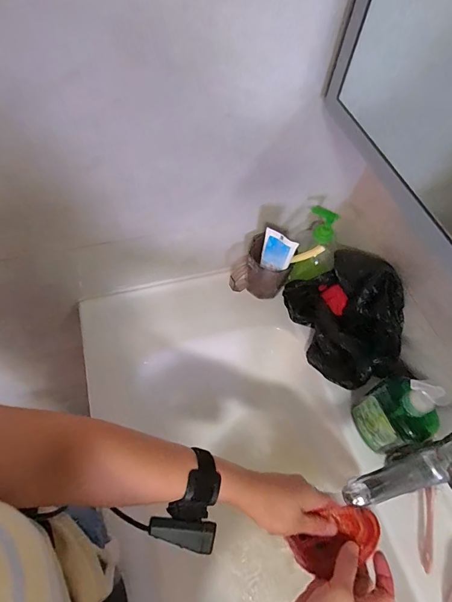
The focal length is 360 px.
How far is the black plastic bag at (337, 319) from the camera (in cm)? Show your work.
Endpoints: (345, 248), (345, 389)
True span ≈ 22.3 cm
Apparent span = 389 - 248 = 141 px
Distance from the camera = focal length · true span / apparent span = 360 · 22.3 / 141 = 56.9 cm
